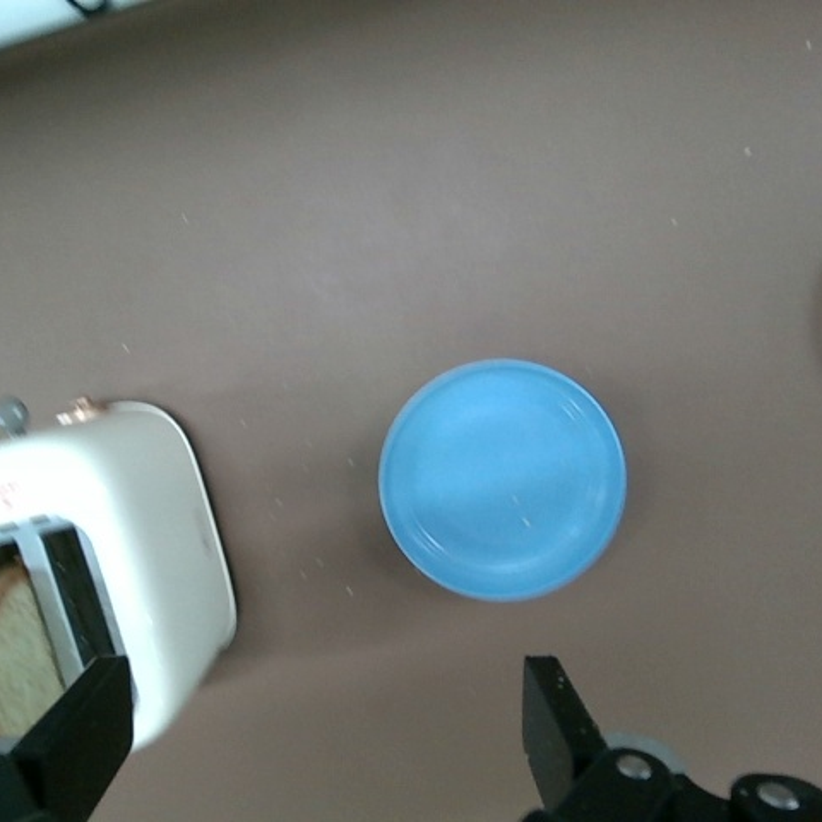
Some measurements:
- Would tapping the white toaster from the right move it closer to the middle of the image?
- No.
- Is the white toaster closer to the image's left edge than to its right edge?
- Yes.
